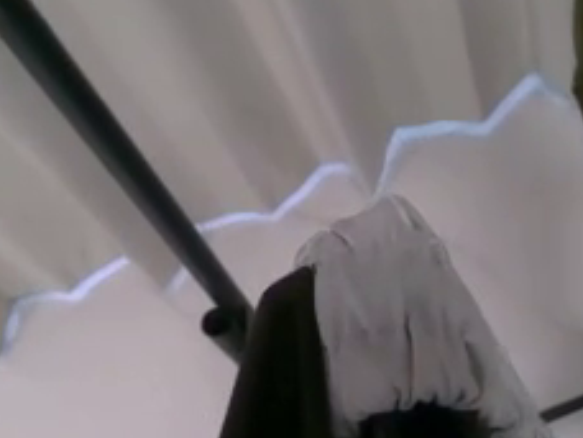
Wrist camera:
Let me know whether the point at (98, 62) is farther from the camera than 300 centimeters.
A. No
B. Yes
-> A.
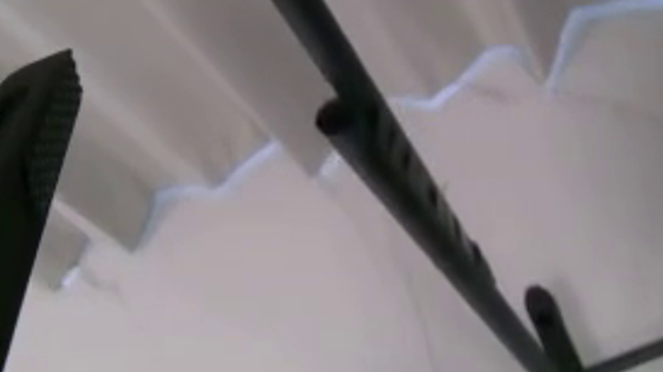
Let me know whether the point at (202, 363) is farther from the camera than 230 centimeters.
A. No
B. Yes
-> A.
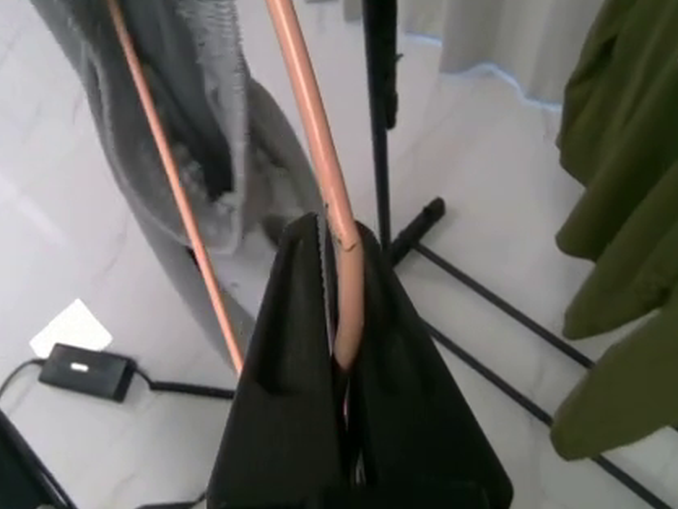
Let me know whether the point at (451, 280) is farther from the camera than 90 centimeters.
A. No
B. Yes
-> B.
